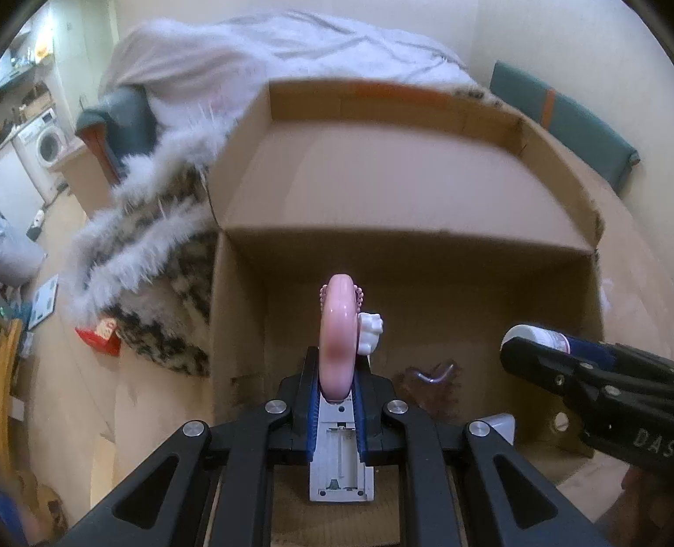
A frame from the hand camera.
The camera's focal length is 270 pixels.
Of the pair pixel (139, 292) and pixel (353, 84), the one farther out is pixel (353, 84).
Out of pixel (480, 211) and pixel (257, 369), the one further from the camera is pixel (257, 369).
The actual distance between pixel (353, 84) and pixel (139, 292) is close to 279 mm.
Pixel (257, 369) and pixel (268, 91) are 256 mm apart.
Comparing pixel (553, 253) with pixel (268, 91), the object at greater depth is pixel (268, 91).
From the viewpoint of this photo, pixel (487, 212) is 159 mm away.
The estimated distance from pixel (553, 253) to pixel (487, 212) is 65 mm.
